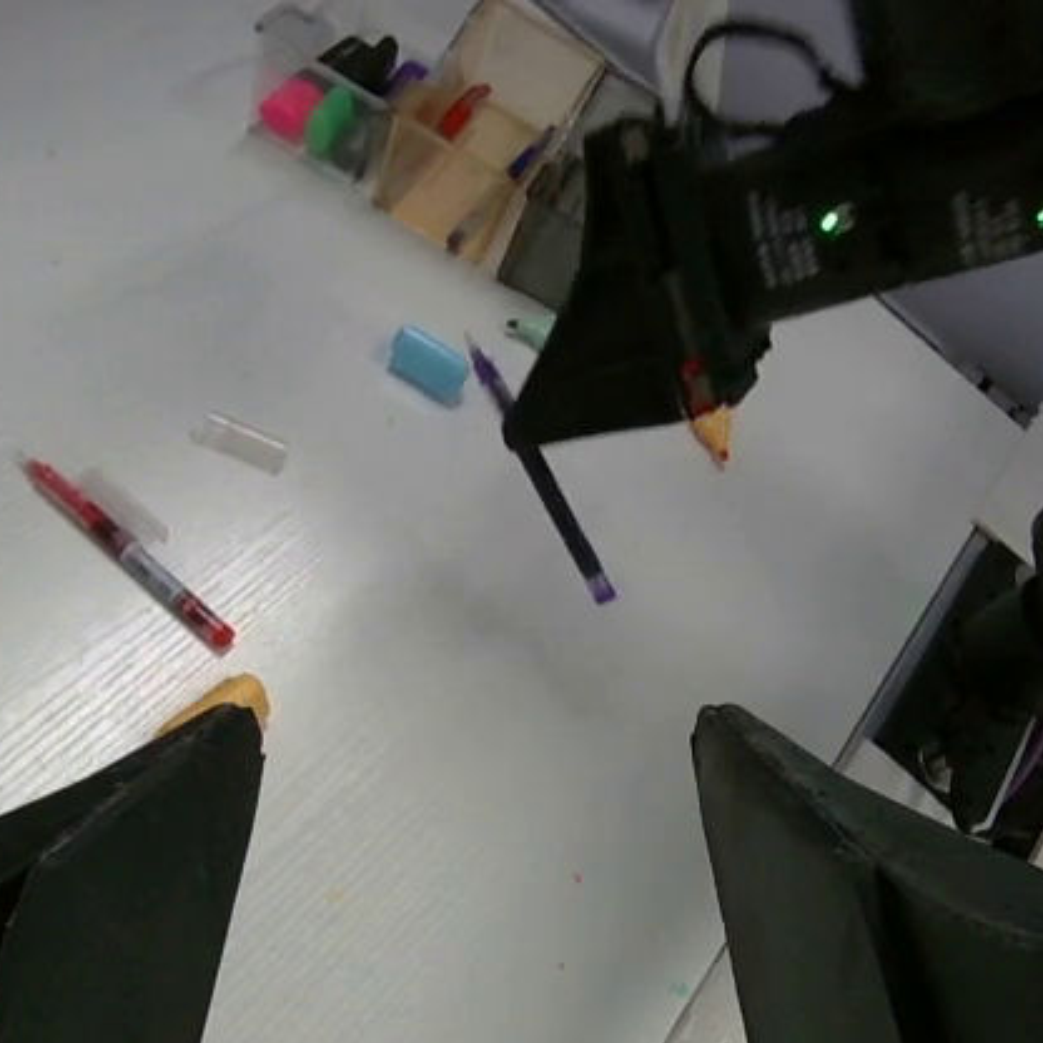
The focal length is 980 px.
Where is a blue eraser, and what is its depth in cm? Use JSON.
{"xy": [422, 362], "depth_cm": 50.8}
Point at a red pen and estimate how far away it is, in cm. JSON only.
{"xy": [56, 487], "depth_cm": 41.2}
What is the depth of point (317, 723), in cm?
41.0
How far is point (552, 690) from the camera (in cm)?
45.9
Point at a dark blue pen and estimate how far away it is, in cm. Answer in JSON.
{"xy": [485, 364], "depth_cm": 53.5}
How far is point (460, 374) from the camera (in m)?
0.51
